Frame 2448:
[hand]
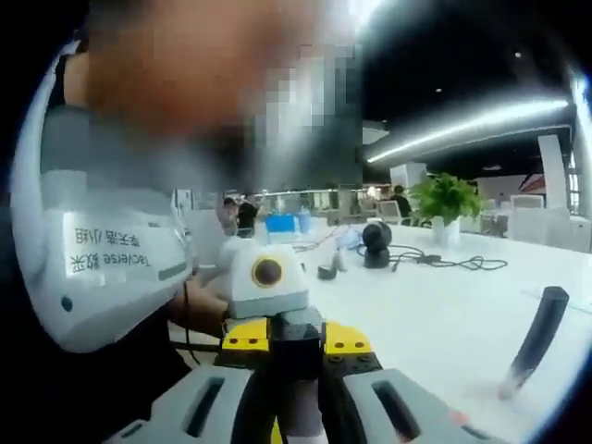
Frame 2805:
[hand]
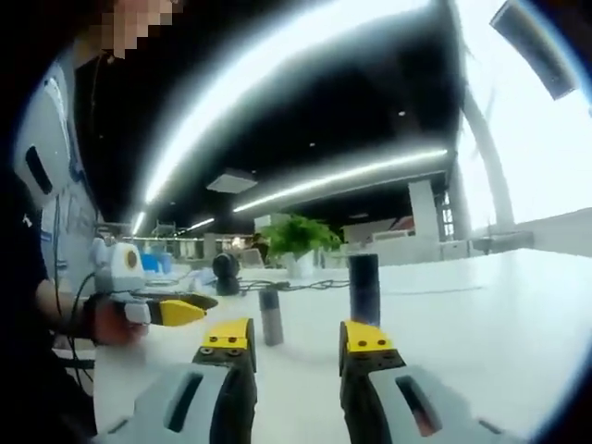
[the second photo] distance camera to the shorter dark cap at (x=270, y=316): 247 mm.
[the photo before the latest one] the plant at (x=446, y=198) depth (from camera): 646 mm.
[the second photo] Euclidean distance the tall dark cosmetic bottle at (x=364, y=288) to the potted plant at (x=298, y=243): 739 mm.
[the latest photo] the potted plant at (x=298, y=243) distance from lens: 924 mm.
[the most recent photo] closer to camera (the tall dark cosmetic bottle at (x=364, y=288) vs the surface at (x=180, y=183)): The tall dark cosmetic bottle at (x=364, y=288).
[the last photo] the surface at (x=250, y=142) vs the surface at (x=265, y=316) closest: The surface at (x=265, y=316).
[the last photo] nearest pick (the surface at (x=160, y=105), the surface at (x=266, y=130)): The surface at (x=160, y=105).
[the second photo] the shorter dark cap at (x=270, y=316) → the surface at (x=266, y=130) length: 2992 mm.
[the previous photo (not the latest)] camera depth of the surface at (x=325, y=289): 464 mm.
